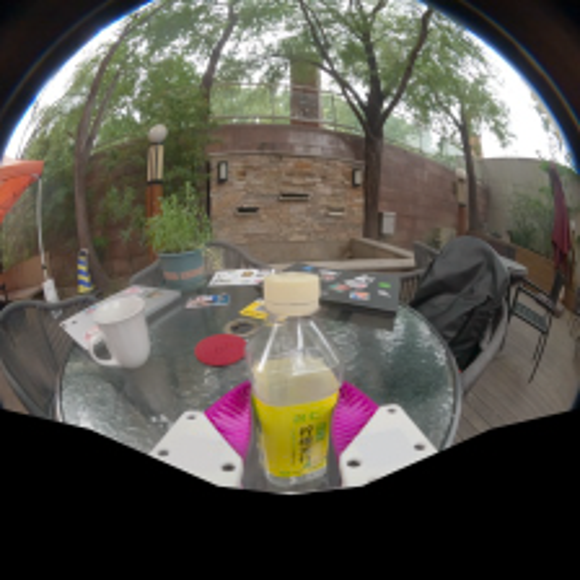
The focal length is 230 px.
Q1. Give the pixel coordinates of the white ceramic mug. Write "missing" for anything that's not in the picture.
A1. (117, 330)

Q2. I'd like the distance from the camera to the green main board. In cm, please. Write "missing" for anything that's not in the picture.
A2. missing

